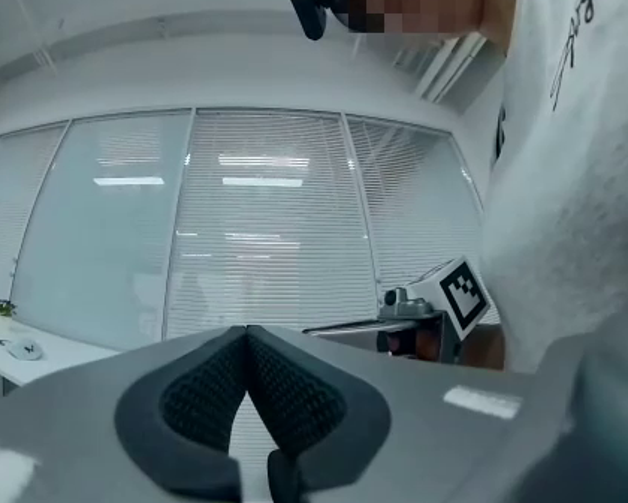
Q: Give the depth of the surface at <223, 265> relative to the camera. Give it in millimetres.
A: approximately 1059 mm
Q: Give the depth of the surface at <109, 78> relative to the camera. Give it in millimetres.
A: approximately 1066 mm
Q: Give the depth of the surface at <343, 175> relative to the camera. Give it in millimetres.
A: approximately 1383 mm
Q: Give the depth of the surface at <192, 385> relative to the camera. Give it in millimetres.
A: approximately 71 mm
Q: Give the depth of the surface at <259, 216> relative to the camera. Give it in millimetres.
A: approximately 1173 mm
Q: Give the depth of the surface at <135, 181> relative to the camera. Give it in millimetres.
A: approximately 1004 mm
